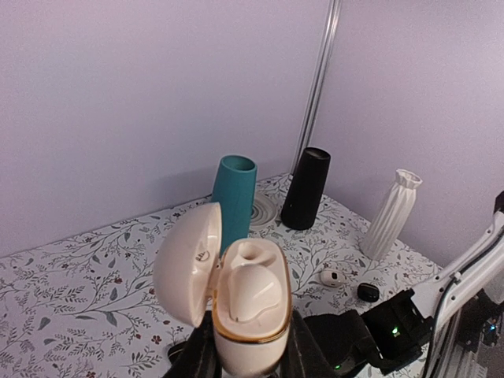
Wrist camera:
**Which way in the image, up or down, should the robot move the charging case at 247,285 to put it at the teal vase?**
up

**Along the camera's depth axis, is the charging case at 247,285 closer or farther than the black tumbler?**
closer

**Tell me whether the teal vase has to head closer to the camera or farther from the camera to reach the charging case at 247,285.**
closer

